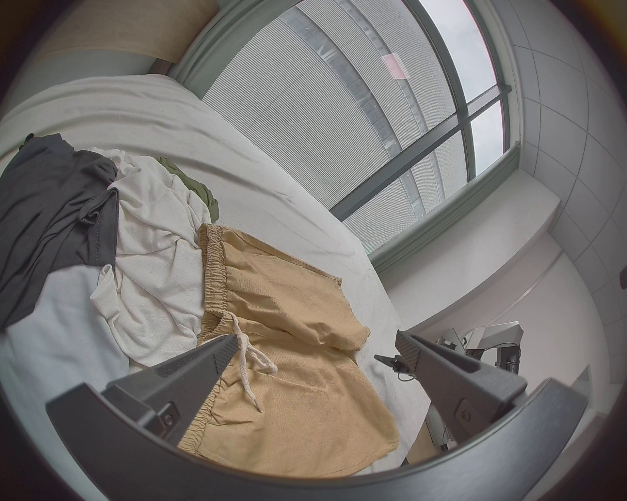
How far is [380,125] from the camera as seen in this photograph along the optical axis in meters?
1.065

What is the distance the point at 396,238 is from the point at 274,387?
1.865 meters

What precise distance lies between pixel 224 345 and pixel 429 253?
7.484ft

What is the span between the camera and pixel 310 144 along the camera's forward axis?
1.081m

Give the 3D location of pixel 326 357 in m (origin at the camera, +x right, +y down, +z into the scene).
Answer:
(0.027, 0.216, 0.304)

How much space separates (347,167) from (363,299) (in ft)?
3.499

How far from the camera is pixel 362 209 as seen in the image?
1.487m

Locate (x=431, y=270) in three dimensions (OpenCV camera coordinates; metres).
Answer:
(1.394, 0.239, 1.732)

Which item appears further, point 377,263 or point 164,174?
point 377,263

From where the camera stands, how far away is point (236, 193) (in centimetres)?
41.4

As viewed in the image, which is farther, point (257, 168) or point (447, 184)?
point (447, 184)

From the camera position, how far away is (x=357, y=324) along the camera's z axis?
1.633ft

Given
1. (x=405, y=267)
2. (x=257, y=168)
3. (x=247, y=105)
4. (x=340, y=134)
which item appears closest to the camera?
(x=257, y=168)

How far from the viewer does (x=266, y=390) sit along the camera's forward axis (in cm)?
18.3

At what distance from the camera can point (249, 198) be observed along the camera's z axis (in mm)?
452

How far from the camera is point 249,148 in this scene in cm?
74.8

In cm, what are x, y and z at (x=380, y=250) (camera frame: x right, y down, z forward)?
(75.2, -0.7, 182.3)

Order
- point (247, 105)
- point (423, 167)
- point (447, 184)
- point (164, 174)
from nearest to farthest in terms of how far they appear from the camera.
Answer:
point (164, 174)
point (247, 105)
point (423, 167)
point (447, 184)

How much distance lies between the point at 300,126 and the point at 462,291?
2.170 m

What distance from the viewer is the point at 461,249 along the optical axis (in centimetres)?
158.7

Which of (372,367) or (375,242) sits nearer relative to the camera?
(372,367)

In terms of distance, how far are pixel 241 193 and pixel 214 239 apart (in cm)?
25.2

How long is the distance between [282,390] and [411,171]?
1.687 metres
